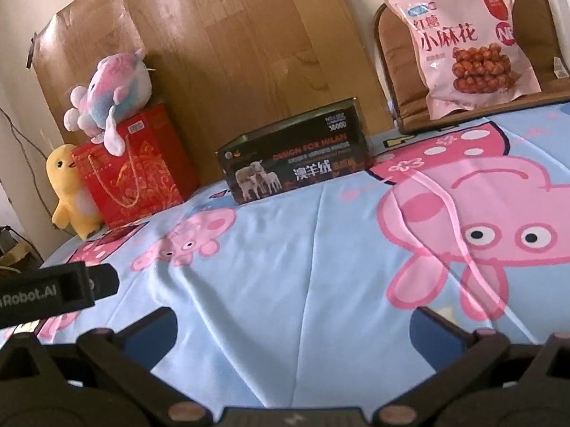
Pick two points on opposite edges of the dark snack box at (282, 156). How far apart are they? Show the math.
Real size ≈ 18.8 cm
Opposite edges: (224, 174), (362, 132)
Size in the image = √((362 - 224)² + (174 - 132)²) = 144 px
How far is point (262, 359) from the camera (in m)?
0.214
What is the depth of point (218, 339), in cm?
24.1
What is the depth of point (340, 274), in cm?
26.2
